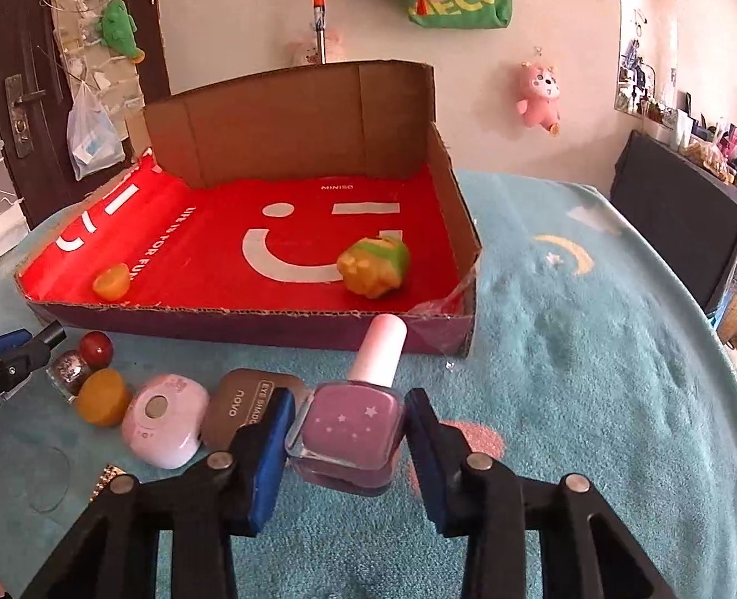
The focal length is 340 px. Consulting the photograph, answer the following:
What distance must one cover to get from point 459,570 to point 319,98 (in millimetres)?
399

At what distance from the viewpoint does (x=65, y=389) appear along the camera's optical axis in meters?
0.148

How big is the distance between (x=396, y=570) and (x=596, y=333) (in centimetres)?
18.9

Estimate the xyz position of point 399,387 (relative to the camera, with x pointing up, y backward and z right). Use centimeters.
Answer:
(-4.6, -17.4, 1.6)

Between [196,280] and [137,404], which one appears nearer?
[137,404]

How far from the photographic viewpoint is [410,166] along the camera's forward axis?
1.184 ft

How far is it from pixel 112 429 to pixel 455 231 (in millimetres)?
236

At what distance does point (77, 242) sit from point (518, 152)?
1.271 metres

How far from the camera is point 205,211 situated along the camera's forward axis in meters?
0.330

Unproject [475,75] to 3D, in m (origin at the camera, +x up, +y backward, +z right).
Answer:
(0.750, -0.923, 0.371)

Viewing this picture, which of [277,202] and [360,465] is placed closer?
[360,465]

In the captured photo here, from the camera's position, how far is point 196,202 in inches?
14.25

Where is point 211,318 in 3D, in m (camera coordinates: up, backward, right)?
(-0.010, -0.166, -0.083)

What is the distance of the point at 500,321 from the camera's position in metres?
0.206

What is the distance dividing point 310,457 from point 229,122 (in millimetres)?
378

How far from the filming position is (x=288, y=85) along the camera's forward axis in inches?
12.06

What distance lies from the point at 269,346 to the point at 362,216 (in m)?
0.165

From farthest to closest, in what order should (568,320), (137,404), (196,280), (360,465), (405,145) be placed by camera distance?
(405,145) > (196,280) > (568,320) > (137,404) > (360,465)

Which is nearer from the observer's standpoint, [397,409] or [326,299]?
[397,409]

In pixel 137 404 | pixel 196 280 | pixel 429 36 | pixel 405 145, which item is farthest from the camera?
pixel 429 36

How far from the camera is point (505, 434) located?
14.8 cm

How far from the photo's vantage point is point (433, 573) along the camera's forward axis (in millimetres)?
101

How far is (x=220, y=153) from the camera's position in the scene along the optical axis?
361mm
